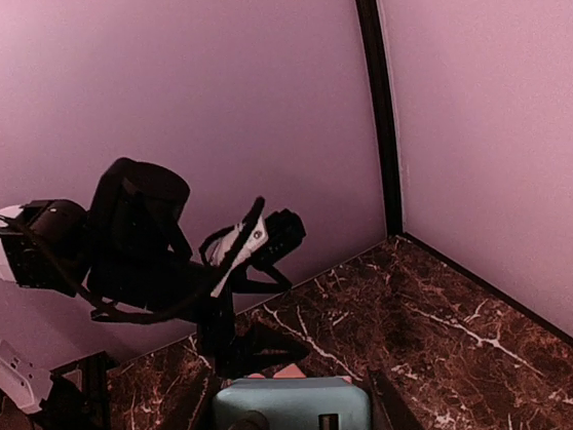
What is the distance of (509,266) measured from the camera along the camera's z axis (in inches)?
21.32

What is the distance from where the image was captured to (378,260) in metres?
0.73

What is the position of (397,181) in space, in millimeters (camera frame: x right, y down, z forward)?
(253, -77, 770)

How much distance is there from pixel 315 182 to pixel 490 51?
1.355 feet

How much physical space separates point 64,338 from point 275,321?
44.2 cm

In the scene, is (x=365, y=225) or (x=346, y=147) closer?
(x=346, y=147)

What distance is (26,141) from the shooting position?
17.46 inches

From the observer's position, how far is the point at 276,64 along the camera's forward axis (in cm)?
58.1

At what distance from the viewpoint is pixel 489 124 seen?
1.593ft

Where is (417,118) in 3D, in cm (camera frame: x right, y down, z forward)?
(25.7, -18.9, 64.0)

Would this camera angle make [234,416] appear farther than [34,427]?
No

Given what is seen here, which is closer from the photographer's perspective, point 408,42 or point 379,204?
point 408,42

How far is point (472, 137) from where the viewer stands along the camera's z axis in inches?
20.75

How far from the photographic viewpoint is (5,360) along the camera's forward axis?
0.33m

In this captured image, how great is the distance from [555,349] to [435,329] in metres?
0.21

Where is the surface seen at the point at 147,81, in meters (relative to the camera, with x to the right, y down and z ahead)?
(-0.221, -0.210, 0.499)

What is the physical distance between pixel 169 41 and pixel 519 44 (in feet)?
1.72

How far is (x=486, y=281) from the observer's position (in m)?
0.61

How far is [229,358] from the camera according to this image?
28.3 cm

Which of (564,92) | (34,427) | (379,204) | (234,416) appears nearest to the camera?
(234,416)

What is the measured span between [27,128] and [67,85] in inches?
3.72

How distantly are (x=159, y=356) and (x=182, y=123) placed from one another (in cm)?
43.3

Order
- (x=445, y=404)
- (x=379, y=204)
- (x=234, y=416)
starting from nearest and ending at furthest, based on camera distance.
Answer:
1. (x=234, y=416)
2. (x=445, y=404)
3. (x=379, y=204)
